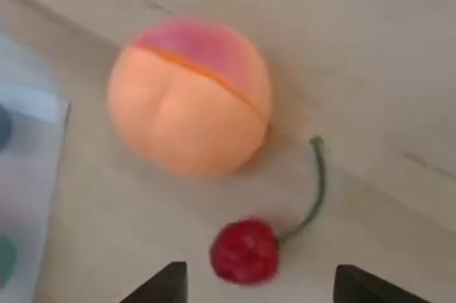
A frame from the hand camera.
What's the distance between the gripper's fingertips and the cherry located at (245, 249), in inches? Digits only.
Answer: 1.6
